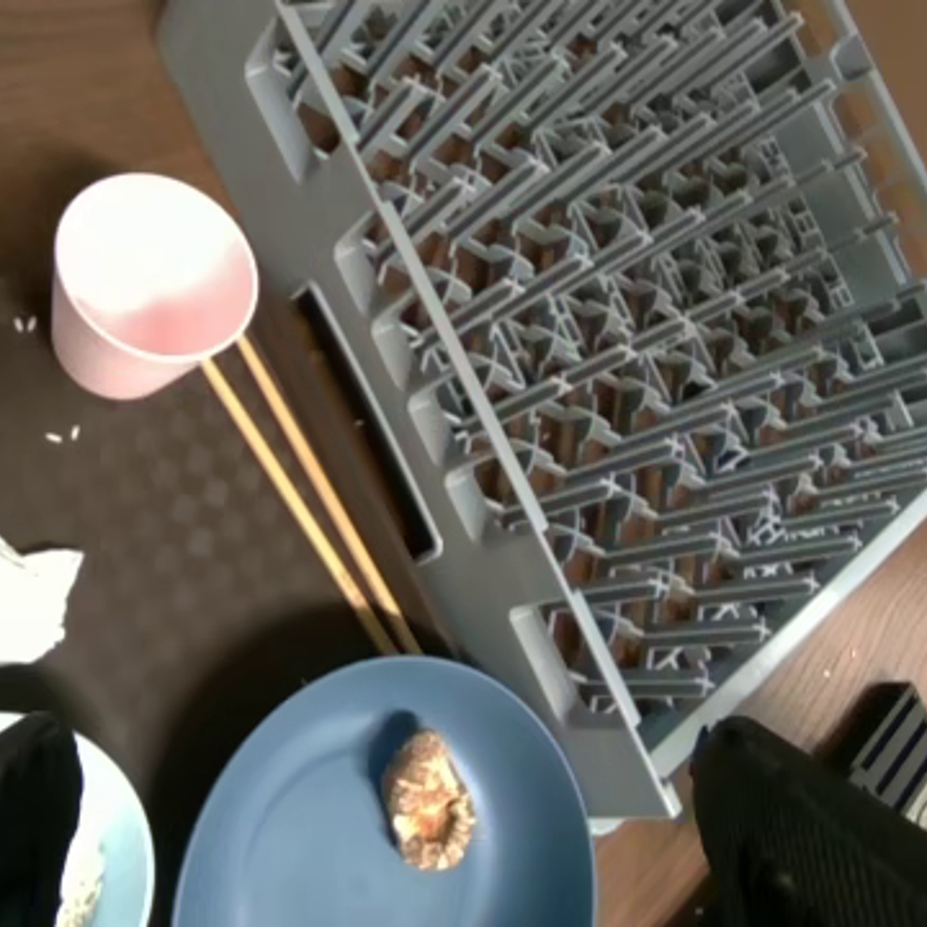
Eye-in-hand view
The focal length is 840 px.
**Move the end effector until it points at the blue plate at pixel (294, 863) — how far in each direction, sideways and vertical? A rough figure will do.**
Left 44 millimeters, down 247 millimeters.

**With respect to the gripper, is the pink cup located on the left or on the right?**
Left.

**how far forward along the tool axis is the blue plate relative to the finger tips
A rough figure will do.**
182 millimeters.

